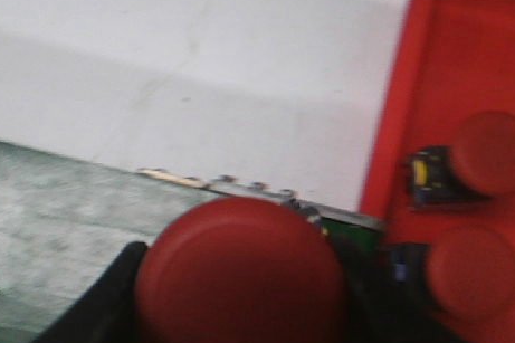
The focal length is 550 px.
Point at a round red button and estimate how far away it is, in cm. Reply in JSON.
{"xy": [241, 280], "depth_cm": 9.0}
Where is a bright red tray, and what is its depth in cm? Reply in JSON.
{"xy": [497, 37], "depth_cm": 33.3}
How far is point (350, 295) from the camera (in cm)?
9.1
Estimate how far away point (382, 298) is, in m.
0.086
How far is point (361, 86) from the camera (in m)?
0.327
